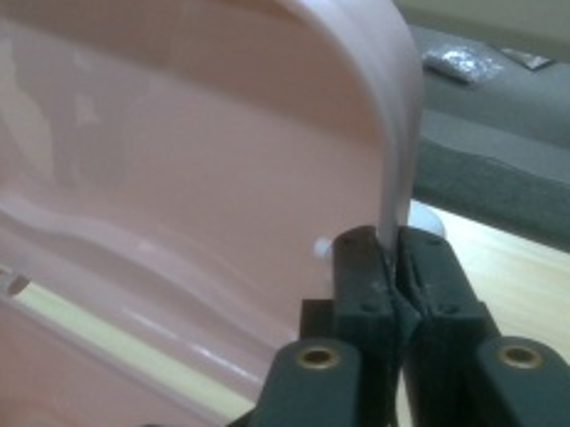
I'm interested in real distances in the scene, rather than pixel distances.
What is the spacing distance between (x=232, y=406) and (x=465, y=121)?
1.572 metres

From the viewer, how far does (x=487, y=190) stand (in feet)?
4.750

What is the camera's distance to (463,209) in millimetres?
1393

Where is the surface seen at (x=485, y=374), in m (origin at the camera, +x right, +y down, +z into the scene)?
(0.025, 0.020, 0.063)

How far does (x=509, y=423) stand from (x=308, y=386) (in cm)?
2.3

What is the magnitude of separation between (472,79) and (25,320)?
1.904 m

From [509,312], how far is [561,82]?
72.53 inches

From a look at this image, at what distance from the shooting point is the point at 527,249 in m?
0.437

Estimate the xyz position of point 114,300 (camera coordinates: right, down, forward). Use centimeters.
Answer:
(-7.0, 3.6, 22.7)

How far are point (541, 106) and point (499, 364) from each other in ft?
6.439

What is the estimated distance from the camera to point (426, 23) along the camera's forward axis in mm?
1495

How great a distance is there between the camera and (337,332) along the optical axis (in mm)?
76

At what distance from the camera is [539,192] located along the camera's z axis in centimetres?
143.9

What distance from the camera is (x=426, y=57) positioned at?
6.460 feet

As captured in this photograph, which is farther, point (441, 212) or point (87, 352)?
point (441, 212)

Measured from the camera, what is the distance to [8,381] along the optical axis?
0.986 feet

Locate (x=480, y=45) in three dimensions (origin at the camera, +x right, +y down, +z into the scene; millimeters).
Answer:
(776, -668, 2072)

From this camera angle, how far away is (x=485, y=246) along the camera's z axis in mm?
440

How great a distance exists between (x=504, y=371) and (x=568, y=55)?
4.981ft
